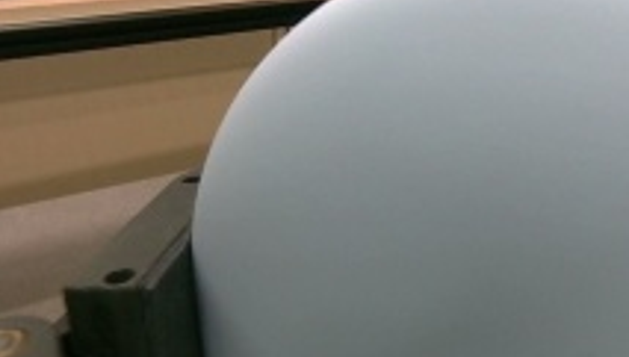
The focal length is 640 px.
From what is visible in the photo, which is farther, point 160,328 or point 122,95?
point 122,95

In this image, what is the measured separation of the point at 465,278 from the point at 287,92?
29mm

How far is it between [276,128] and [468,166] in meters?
0.023

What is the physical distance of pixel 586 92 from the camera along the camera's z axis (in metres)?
0.066

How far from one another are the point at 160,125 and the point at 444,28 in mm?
1560

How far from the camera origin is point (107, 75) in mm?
1487

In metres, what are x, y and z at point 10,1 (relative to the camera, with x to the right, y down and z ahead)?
(-0.578, -0.347, 1.355)

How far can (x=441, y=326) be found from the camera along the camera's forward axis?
6.8cm

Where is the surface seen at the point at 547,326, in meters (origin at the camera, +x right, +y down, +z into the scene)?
(0.025, 0.016, 0.065)

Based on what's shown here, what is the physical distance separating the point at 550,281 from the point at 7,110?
1.524m

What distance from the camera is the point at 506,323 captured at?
6.6 centimetres

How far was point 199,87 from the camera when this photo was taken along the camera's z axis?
5.192 ft

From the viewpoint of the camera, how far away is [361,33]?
2.92 inches

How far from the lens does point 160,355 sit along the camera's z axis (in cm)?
7.7

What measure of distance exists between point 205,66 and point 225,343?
152.9 centimetres

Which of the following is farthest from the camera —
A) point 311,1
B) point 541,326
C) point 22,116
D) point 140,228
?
point 22,116

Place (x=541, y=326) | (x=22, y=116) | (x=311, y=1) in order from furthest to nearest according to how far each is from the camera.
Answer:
1. (x=22, y=116)
2. (x=311, y=1)
3. (x=541, y=326)

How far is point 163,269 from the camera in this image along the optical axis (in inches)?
3.09

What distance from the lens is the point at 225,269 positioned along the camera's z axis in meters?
0.079

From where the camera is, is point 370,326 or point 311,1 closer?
point 370,326

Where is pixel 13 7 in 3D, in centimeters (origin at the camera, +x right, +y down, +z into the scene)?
(-53.9, -31.6, 127.7)

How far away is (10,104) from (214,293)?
58.71 inches

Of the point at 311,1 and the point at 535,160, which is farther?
the point at 311,1
